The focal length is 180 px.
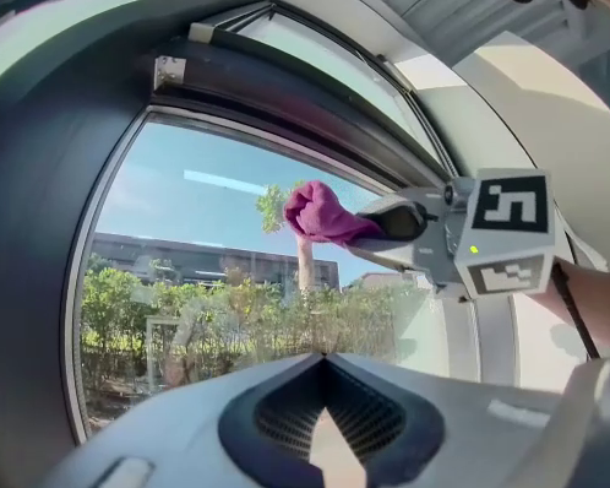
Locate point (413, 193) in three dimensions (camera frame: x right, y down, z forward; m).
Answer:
(0.118, -0.059, 0.184)

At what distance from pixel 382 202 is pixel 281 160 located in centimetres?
18.8

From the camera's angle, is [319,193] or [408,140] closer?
[319,193]

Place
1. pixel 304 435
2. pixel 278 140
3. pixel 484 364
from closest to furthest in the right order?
pixel 304 435
pixel 278 140
pixel 484 364

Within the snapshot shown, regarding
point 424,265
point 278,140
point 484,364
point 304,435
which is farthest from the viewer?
point 484,364

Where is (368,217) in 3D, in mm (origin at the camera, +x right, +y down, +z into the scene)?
(70, -31, 202)

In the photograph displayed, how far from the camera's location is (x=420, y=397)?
0.05 metres

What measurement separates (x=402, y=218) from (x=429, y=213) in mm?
35

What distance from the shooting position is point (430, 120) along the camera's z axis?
0.70m

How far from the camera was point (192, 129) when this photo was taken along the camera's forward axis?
0.750 feet

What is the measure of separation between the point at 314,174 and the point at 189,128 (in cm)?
21.3

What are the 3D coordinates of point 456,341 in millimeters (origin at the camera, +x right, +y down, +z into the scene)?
(529, 335, 474)

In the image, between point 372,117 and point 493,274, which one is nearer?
point 493,274

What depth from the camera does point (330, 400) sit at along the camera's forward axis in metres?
0.09

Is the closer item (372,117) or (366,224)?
(366,224)

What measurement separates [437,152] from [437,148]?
19 mm

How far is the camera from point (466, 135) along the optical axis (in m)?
0.56

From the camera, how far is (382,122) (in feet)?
1.00

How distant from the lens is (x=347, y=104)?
0.28 m

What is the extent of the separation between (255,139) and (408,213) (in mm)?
239

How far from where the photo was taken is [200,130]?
0.766 feet

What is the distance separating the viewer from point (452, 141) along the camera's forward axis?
1.984ft

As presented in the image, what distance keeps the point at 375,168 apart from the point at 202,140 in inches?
12.15
